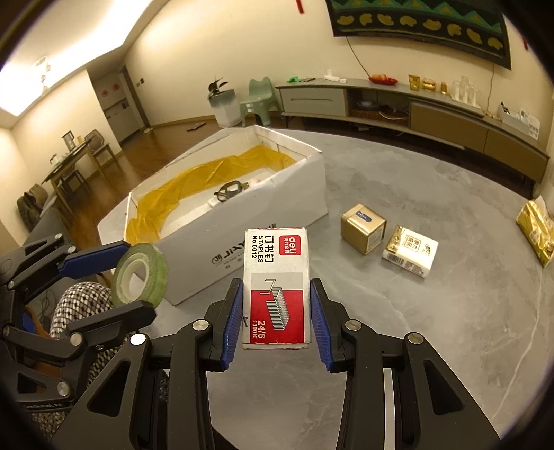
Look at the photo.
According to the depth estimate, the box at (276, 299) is 11.2 cm from the camera.
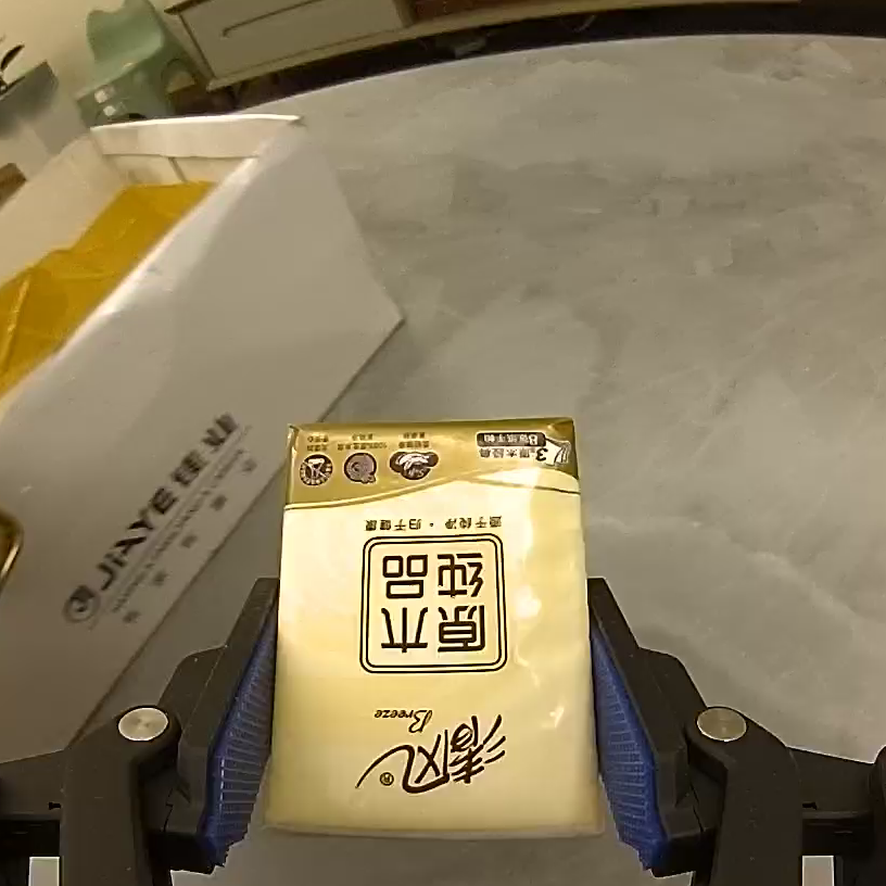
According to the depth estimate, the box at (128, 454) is 23.0 cm from the camera.
